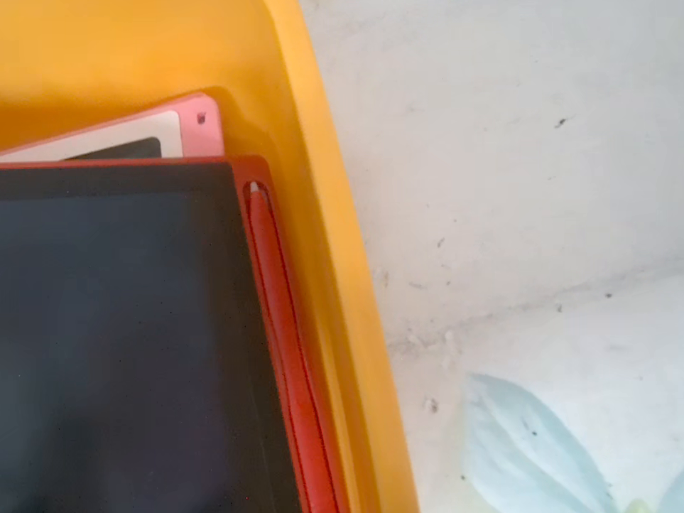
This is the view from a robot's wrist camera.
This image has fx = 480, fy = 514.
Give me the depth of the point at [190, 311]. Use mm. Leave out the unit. 145
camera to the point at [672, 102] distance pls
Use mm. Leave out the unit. 209
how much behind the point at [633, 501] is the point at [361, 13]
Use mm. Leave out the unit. 41
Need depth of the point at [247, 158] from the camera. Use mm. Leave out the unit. 174
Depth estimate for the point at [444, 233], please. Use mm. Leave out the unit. 194
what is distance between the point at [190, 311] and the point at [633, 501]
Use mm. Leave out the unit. 154
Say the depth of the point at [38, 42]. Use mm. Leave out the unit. 156
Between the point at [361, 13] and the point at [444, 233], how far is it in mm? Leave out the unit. 97
